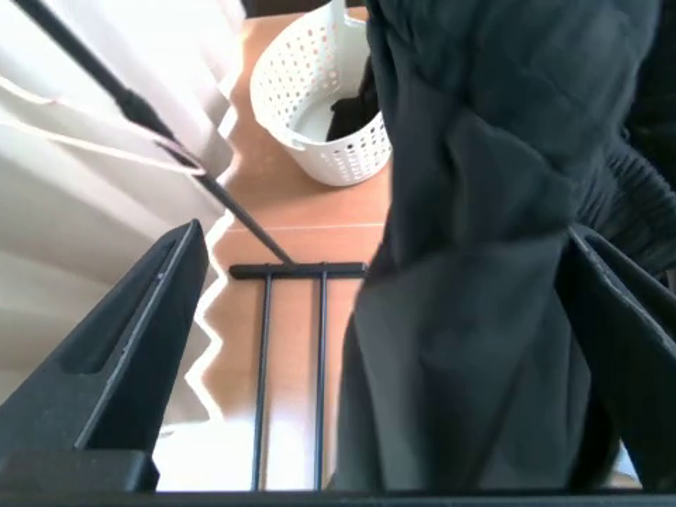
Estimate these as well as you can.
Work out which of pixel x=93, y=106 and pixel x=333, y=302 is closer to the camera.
pixel x=93, y=106
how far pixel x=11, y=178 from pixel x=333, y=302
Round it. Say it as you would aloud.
thirty-two inches
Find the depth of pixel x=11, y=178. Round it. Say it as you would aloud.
twenty-five inches
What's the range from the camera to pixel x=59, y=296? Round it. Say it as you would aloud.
twenty-nine inches
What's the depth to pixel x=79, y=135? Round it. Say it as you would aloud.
twenty-nine inches
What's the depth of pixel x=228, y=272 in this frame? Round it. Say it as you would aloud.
fifty-four inches
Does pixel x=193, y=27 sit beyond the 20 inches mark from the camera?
yes
